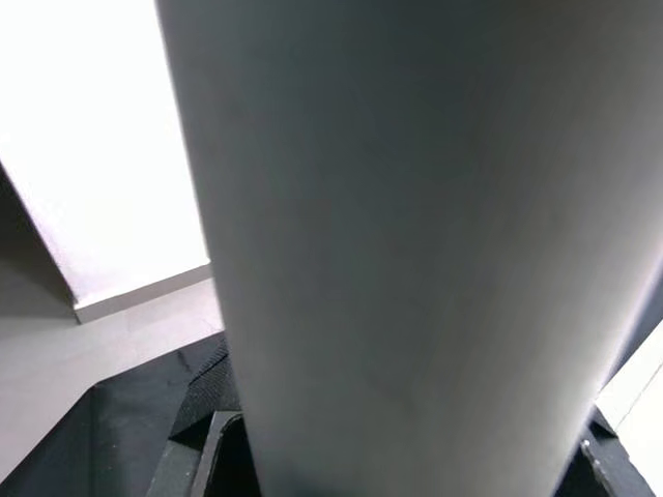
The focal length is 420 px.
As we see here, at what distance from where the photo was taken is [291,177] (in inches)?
1.83

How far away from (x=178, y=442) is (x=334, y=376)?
30 millimetres

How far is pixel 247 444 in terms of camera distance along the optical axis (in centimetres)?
6.9

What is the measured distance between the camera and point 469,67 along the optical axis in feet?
0.149

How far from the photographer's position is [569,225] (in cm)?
4.7

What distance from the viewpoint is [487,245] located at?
0.049m

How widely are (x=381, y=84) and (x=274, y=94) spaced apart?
11 millimetres

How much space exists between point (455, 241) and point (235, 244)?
1.15 inches

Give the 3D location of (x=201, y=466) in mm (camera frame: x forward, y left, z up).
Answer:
(61, 19, -32)

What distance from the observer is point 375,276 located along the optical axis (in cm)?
5.3

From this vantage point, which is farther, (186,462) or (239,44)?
(186,462)

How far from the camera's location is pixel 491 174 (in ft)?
0.157

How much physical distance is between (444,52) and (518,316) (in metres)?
0.033

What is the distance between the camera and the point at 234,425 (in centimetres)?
6.7

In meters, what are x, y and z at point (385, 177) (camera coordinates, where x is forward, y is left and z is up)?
(0.045, -0.006, 0.007)

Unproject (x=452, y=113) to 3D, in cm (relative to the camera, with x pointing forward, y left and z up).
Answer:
(4.5, -1.3, 1.4)

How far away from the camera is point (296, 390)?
0.202ft
